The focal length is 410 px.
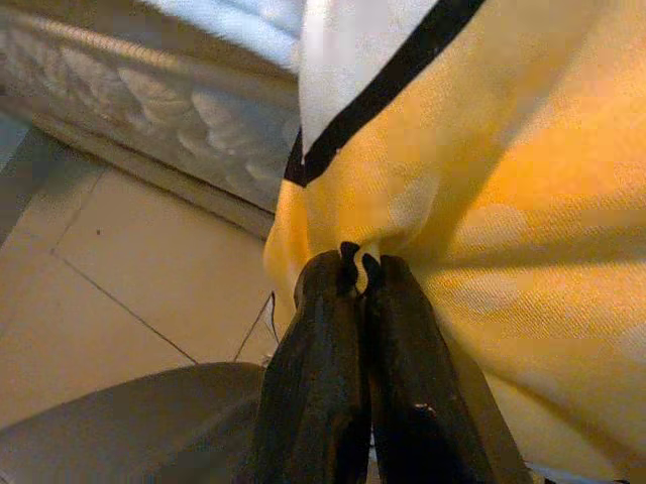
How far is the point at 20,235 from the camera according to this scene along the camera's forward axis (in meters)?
0.992

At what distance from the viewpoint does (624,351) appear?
0.079m

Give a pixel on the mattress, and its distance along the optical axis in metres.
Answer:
(151,111), 0.327 metres

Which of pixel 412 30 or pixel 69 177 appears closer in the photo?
pixel 412 30

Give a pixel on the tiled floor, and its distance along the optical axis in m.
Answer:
[91,292], 0.852 m

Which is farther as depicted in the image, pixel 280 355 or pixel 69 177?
pixel 69 177

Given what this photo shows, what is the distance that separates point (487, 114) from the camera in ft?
0.242

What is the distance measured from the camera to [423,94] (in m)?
0.072

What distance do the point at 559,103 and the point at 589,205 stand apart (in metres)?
0.019

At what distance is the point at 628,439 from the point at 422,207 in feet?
0.215

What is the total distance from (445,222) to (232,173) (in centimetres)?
33.2

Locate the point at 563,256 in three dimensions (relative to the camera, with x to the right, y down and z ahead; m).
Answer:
(0.048, 0.003, 0.082)

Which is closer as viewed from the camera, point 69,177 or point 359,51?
point 359,51

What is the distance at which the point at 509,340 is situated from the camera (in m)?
0.090

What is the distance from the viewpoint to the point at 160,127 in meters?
0.365

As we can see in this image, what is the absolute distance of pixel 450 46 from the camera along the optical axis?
7.0 cm

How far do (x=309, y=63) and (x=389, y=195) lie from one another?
0.097 feet

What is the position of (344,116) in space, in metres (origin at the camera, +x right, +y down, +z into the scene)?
(0.004, -0.024, 0.078)

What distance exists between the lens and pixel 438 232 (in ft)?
0.300
